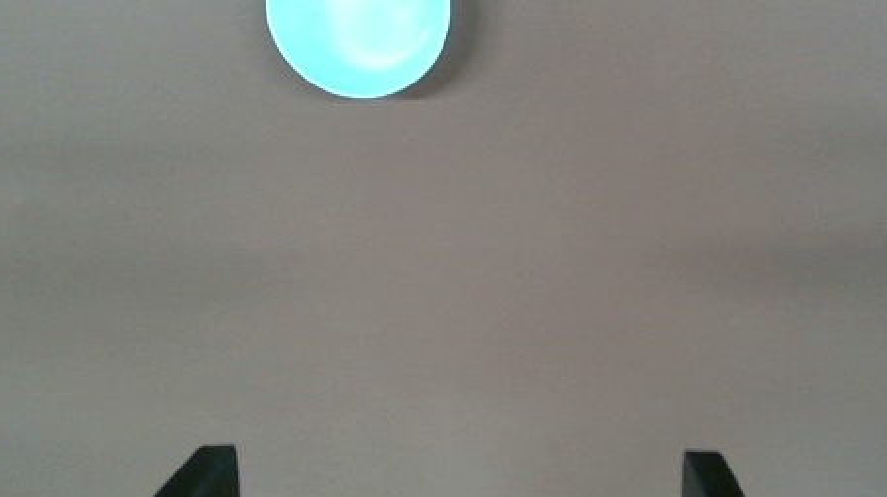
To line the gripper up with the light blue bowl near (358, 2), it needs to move 96mm to the left.
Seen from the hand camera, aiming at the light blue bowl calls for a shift up.
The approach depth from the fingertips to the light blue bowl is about 383mm.
